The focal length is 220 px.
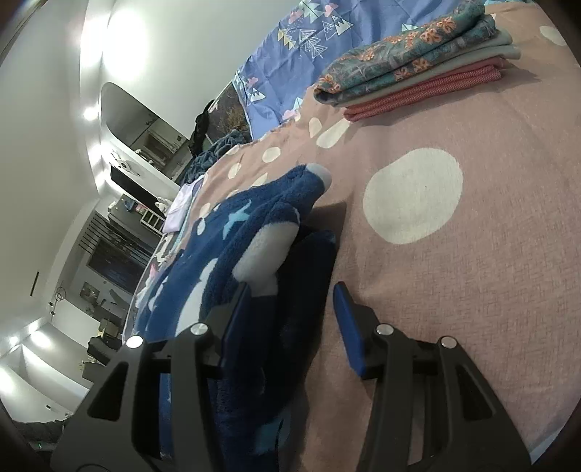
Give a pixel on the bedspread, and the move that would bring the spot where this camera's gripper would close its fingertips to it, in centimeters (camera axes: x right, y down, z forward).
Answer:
(472, 291), offset (6.9, -1.3, -6.7)

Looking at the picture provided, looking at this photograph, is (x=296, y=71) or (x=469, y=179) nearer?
(x=469, y=179)

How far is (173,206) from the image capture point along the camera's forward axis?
1104 millimetres

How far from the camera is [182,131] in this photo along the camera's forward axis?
5.857ft

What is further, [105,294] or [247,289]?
[105,294]

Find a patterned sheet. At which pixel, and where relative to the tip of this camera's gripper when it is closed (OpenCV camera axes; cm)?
(291, 55), offset (0.3, -83.1, 65.0)

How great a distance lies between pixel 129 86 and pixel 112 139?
51.01 inches

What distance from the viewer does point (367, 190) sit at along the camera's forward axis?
14.3 centimetres

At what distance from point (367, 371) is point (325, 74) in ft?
0.86

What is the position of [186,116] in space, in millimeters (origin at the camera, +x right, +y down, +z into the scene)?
(-894, -984, 1593)

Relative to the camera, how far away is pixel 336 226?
0.483 feet

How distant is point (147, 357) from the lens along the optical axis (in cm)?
5.7

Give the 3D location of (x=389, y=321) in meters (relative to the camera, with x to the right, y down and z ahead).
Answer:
(0.043, 0.039, 0.084)

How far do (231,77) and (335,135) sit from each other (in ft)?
4.32

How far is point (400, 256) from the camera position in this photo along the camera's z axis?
98mm

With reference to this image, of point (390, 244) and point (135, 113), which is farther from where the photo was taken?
point (135, 113)

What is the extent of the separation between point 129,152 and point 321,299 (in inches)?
137.76

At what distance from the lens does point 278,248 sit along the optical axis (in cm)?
11.1

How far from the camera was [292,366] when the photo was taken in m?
0.10
